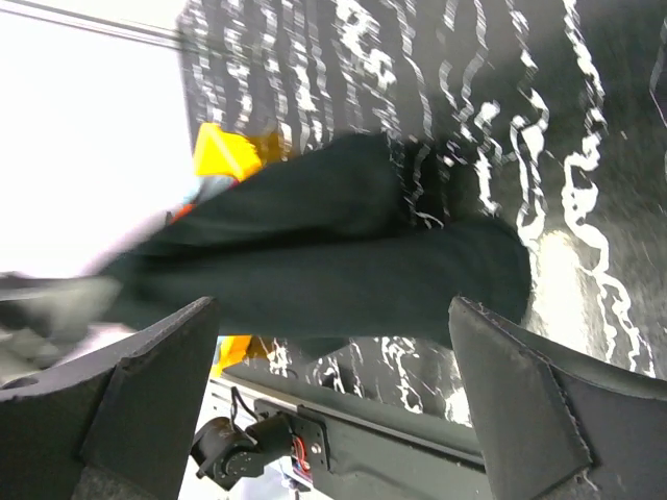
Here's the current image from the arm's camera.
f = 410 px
In camera coordinates, the black t-shirt at 314,261 has a depth of 12.3in.
Subtracting the depth of the spot at 52,389 from that of the spot at 401,305 gives 9.8in.
Going straight from the black t-shirt at 314,261 to the spot at 442,356 covers 7.3in.
